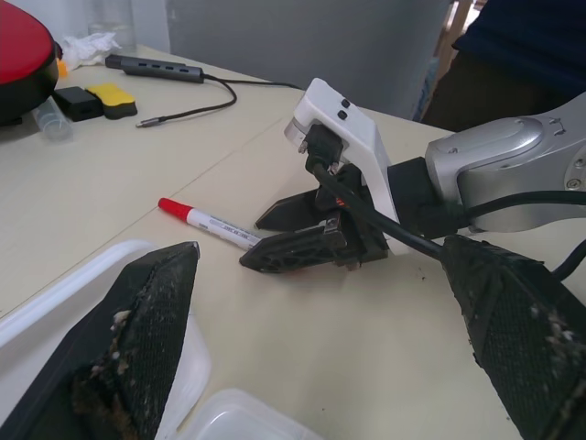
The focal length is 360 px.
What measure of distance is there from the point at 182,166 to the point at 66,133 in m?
0.134

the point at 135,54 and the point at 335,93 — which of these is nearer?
the point at 335,93

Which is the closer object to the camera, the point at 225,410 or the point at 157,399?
the point at 157,399

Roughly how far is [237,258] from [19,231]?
6.56 inches

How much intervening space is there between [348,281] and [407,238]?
0.109m

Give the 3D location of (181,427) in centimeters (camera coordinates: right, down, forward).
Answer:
(-5.2, 9.6, 16.6)

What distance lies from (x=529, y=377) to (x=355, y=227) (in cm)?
14.9

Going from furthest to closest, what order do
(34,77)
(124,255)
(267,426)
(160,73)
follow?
(160,73), (34,77), (267,426), (124,255)

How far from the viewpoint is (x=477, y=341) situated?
0.083 m

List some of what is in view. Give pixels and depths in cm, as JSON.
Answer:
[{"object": "red marker", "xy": [209, 223], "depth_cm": 28.4}]

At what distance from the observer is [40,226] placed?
0.275 meters

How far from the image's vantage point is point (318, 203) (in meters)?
0.229

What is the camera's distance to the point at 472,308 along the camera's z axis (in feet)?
0.282

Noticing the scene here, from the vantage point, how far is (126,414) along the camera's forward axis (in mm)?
60

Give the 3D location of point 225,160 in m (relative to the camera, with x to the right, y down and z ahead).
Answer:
(-0.072, -0.065, 0.385)

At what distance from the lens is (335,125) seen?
0.593 feet

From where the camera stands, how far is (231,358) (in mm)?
207

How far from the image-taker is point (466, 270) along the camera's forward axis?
0.089 m
